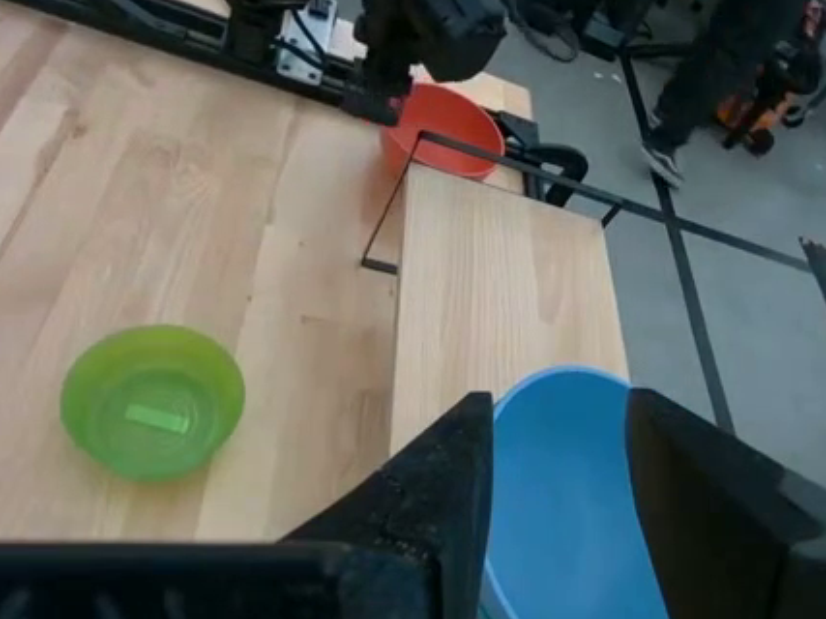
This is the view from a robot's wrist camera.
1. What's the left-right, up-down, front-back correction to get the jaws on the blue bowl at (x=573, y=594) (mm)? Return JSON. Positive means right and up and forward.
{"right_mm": 33, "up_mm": -204, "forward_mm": 165}
